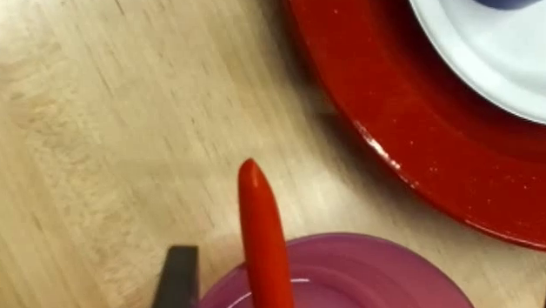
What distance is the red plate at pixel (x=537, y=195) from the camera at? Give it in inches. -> approx. 9.9 in
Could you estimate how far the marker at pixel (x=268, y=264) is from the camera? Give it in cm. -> approx. 17.6 cm
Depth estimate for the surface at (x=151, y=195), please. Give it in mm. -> approx. 231 mm
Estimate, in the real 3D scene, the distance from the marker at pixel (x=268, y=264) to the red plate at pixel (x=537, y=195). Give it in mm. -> approx. 130 mm
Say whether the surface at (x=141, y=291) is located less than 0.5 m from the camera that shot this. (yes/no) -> yes
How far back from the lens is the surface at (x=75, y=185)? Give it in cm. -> approx. 22.3 cm
